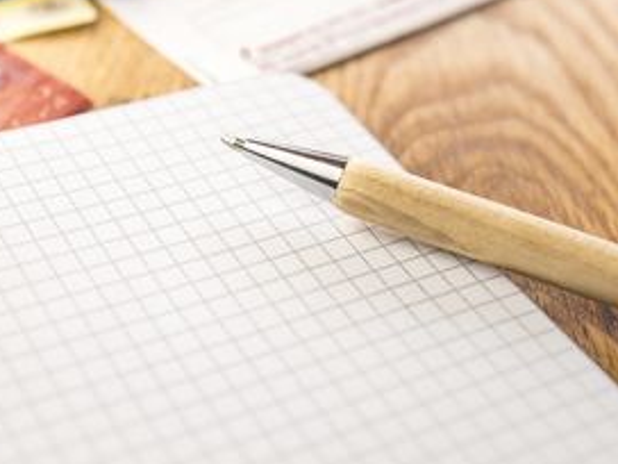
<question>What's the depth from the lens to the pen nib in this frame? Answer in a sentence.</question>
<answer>The pen nib sits about 32.4 centimeters away.</answer>
